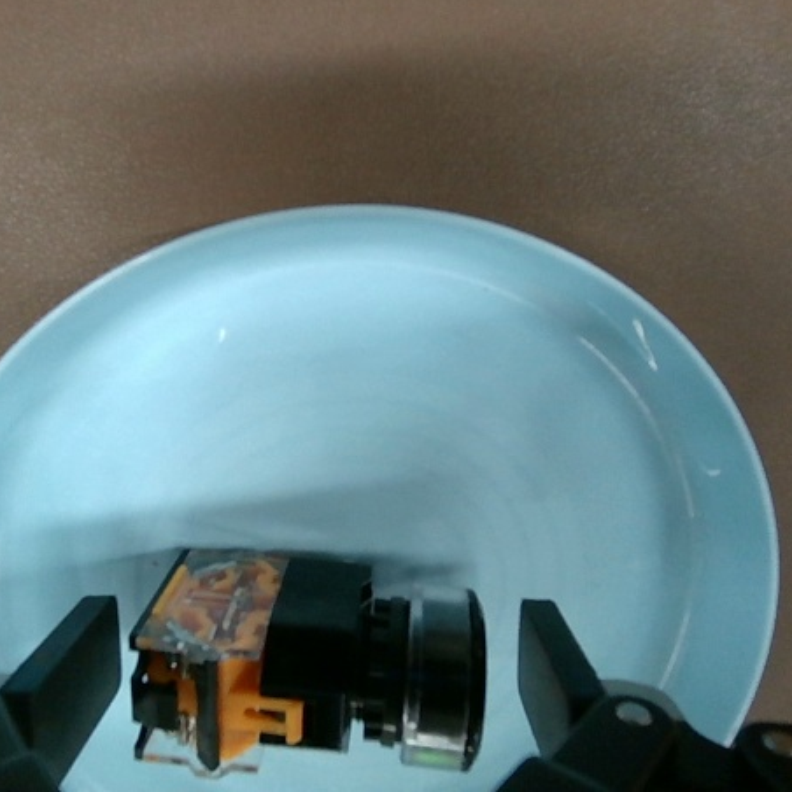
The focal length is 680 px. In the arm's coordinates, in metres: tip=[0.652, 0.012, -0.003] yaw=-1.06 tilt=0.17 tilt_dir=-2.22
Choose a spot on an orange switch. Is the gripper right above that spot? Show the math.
Orange switch: pixel (305, 670)
Where the gripper would land: (318, 635)
Error right in the picture ~ -0.002 m
Error up in the picture ~ 0.017 m (measured parallel to the ground, though from here the point appears below the landing spot)
Picture right, in the arm's axes = (cos(yaw), sin(yaw)) = (cos(-1.06), sin(-1.06)) = (0.489, -0.872)
Picture up, in the arm's axes = (-sin(yaw), cos(yaw)) = (0.872, 0.489)
Move = error right * picture right + error up * picture up = -0.002 * (0.489, -0.872) + 0.017 * (0.872, 0.489) = (0.014, 0.010) m
Target = tip + move = (0.652, 0.012) + (0.014, 0.010) = (0.666, 0.022) m
Length of the move = sqrt(0.014**2 + 0.010**2) = 0.017 m
Lined up (within 0.02 m)? 0.017 < 0.02, so yes
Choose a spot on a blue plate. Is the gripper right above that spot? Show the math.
Blue plate: pixel (374, 374)
Where the gripper would land: (318, 635)
Error right in the picture ~ 0.014 m
Error up in the picture ~ 0.066 m
Picture right, in the arm's axes = (cos(yaw), sin(yaw)) = (cos(-1.06), sin(-1.06)) = (0.489, -0.872)
Picture up, in the arm's axes = (-sin(yaw), cos(yaw)) = (0.872, 0.489)
Move = error right * picture right + error up * picture up = 0.014 * (0.489, -0.872) + 0.066 * (0.872, 0.489) = (0.064, 0.020) m
Target = tip + move = (0.652, 0.012) + (0.064, 0.020) = (0.716, 0.032) m
Length of the move = sqrt(0.064**2 + 0.020**2) = 0.067 m
Lined up (within 0.02 m)? 0.067 >= 0.02, so no
